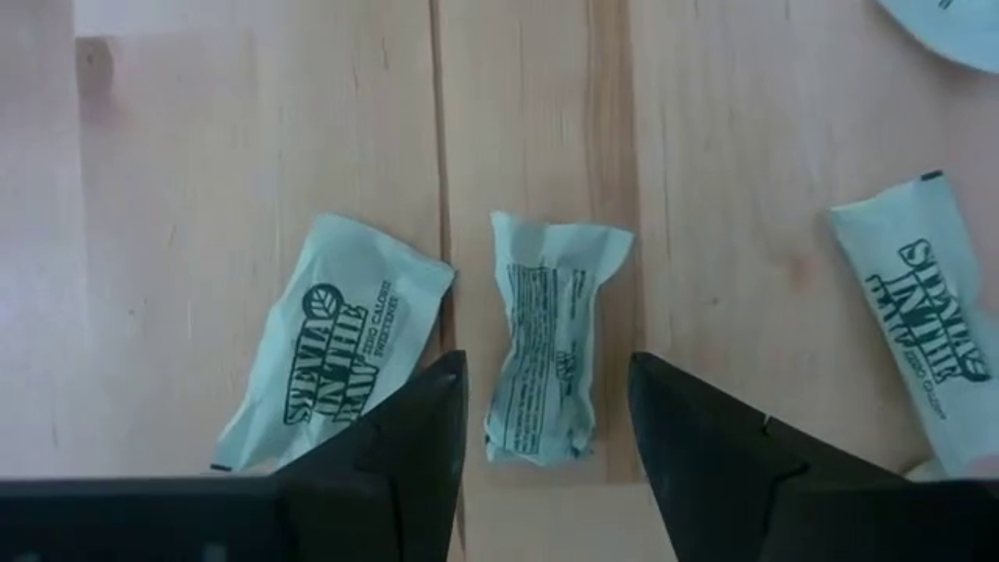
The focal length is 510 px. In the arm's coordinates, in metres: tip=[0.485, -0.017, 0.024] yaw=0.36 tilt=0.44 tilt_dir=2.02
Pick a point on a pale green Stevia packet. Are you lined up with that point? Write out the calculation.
Pale green Stevia packet: pixel (556, 258)
Where the gripper would land: (550, 374)
Offset right in the image: about 0.001 m
Offset up in the image: about 0.024 m
Image right, in the arm's axes = (cos(yaw), sin(yaw)) = (cos(0.36), sin(0.36)) = (0.936, 0.352)
Image up, in the arm's axes = (-sin(yaw), cos(yaw)) = (-0.352, 0.936)
Move = offset right * image right + offset up * image up = 0.001 * (0.936, 0.352) + 0.024 * (-0.352, 0.936) = (-0.008, 0.023) m
Goal = tip + move = (0.485, -0.017) + (-0.008, 0.023) = (0.477, 0.006) m
Distance to move = sqrt((-0.008)^2 + 0.023^2) = 0.024 m
Lined up (within 0.02 m)? 0.024 >= 0.02, so no
